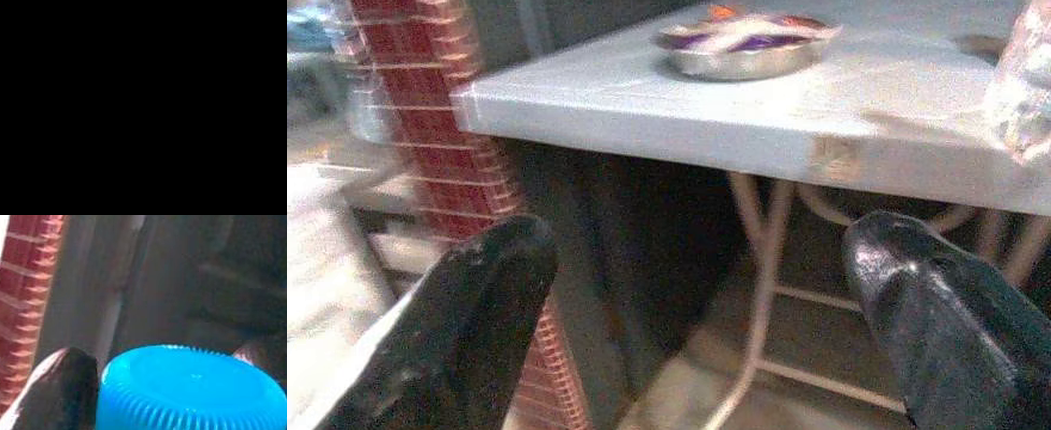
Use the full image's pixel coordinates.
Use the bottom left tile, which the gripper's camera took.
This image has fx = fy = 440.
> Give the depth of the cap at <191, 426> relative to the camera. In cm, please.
6.2 cm or so.
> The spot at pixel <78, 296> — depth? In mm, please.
I'd say 650 mm.
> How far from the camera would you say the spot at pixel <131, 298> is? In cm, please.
Roughly 68.9 cm from the viewpoint.
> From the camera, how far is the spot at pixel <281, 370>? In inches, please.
3.1 in.
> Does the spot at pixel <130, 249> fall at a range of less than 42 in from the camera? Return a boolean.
true
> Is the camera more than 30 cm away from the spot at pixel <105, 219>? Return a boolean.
true
